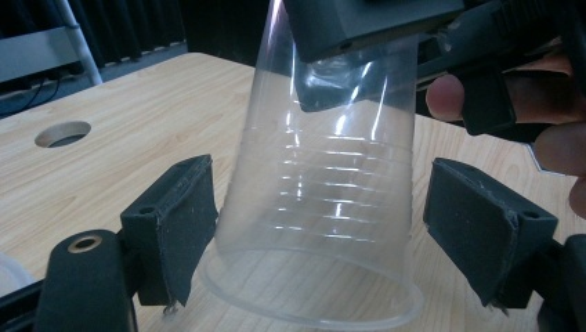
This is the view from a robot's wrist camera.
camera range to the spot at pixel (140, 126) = 322 mm
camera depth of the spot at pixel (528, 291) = 69 mm
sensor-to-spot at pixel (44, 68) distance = 1360 mm
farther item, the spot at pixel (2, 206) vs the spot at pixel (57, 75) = the spot at pixel (57, 75)
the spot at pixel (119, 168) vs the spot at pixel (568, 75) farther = the spot at pixel (119, 168)
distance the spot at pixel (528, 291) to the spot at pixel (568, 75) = 101 mm
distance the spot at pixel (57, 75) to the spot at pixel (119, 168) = 2034 mm
